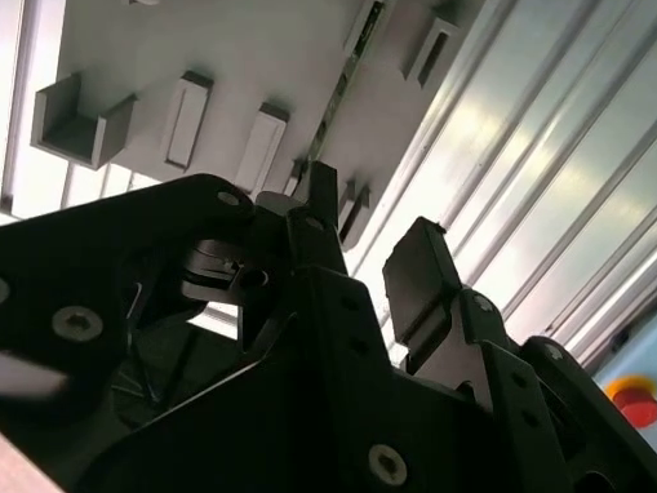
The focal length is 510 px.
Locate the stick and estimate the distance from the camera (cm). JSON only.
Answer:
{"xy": [349, 70], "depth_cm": 28.3}

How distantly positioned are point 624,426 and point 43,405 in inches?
4.11

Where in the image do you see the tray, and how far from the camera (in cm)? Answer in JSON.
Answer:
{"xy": [248, 53], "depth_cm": 28.3}

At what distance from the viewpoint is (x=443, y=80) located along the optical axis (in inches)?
11.20

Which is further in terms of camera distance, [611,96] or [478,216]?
[478,216]

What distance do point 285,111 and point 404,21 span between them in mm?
83

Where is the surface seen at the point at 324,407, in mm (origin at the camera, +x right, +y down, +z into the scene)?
(-1, 23, 73)

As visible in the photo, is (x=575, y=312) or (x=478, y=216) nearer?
(x=478, y=216)

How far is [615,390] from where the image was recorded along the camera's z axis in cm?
36.3

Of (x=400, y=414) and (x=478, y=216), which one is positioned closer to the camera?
(x=400, y=414)

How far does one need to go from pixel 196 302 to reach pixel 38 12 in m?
0.266

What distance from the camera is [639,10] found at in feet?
0.874

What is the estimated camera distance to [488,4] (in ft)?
0.885

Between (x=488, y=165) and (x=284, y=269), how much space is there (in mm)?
239

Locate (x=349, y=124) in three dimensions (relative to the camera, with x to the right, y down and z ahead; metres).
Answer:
(0.012, -0.072, 0.302)

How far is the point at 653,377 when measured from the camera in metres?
0.355

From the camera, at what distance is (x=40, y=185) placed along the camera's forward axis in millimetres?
346

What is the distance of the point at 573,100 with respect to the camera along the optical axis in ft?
0.963

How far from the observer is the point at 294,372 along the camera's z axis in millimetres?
84
